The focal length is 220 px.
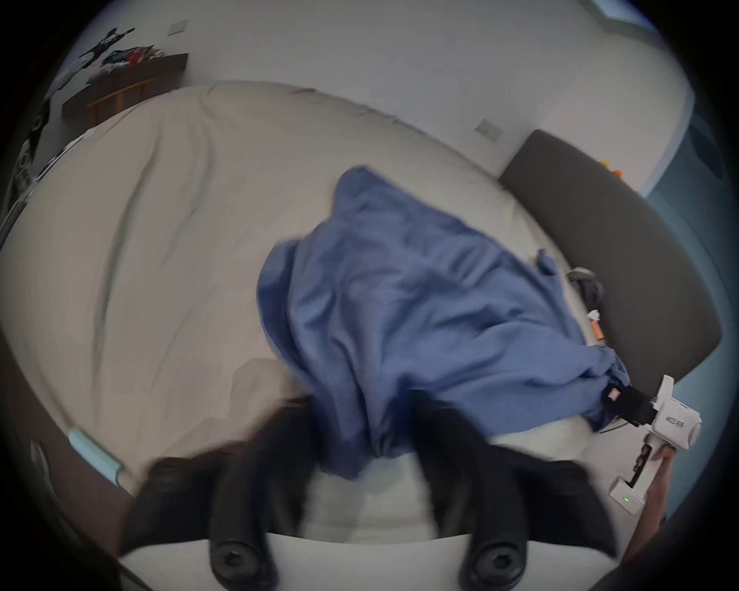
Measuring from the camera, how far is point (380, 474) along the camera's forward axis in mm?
107

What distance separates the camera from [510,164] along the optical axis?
3.506ft

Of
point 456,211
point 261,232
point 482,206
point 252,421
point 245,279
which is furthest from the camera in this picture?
point 482,206

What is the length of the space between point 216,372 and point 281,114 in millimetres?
602

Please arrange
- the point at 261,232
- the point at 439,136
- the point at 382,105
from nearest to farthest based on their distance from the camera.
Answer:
the point at 261,232 → the point at 382,105 → the point at 439,136

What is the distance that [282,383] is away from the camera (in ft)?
0.39

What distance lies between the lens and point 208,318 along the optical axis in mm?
120

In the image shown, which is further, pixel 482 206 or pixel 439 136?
pixel 439 136

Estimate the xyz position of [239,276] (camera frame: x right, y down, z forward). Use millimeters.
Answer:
(-98, -15, 146)

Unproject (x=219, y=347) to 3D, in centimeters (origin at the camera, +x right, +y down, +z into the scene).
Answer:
(-9.4, 3.2, 11.4)

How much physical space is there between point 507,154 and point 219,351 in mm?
1693

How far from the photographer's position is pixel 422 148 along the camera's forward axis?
0.67 m

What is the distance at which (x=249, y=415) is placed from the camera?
0.10 meters

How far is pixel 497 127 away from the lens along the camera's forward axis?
934 millimetres

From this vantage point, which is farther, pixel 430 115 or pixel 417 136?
pixel 430 115

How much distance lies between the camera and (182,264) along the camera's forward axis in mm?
128

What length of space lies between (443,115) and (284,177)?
4.159ft

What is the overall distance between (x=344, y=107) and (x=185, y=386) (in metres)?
1.05

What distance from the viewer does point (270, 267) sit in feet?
0.51

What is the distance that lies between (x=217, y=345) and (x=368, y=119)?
91.4cm

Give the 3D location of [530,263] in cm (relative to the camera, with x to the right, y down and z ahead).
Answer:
(38.0, -7.9, 42.5)

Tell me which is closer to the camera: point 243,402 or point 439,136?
point 243,402

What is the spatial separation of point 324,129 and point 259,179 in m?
0.32
